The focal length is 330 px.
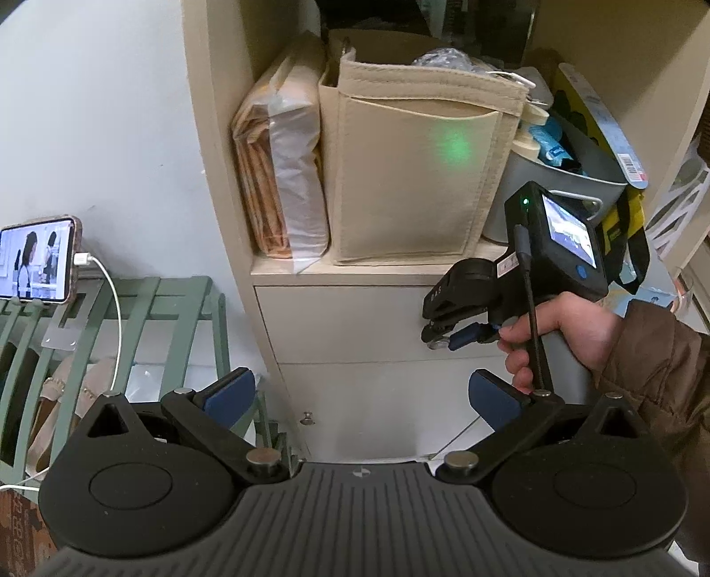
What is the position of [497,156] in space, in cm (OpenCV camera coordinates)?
(10.1, -10.3, 22.3)

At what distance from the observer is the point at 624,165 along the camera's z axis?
0.793ft

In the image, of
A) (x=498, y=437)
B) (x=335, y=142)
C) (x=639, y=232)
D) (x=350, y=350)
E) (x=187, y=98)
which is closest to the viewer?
(x=498, y=437)

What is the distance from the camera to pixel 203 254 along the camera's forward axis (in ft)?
0.897

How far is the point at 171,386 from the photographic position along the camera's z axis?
0.221m

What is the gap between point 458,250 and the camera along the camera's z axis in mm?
297

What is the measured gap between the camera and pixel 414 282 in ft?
0.997

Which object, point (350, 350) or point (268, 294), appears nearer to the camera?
point (268, 294)

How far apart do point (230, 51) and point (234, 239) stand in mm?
150

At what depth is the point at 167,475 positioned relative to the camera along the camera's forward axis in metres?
0.050

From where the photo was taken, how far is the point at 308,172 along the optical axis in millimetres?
232

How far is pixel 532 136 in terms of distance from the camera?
0.844 feet

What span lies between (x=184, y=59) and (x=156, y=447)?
0.670 feet

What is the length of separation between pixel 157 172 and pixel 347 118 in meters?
0.148

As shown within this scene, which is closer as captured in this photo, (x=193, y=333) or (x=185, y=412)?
(x=185, y=412)

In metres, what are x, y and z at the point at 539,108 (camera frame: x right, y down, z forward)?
(0.160, -0.167, 0.238)

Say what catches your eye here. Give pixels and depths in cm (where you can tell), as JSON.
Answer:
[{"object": "wrapped packet", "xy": [284, 177], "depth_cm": 22.9}, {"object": "charging phone", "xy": [38, 259]}, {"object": "beige felt organizer", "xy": [417, 177], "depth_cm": 22.7}, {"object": "green slatted rack", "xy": [155, 320]}]

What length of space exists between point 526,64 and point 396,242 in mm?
421
